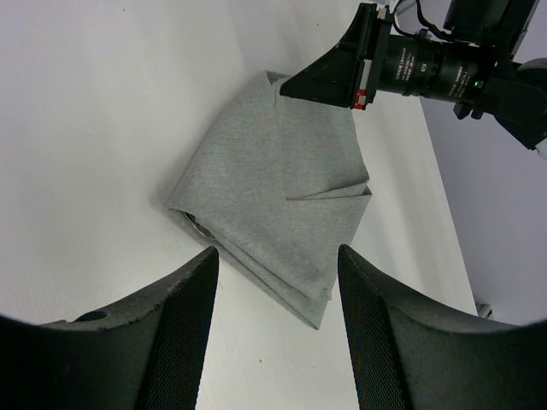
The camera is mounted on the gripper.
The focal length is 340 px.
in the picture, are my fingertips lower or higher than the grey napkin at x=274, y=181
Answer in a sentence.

The fingertips are lower in the picture.

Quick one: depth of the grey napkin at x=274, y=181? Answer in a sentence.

The range from the camera to the grey napkin at x=274, y=181 is 0.408 m.

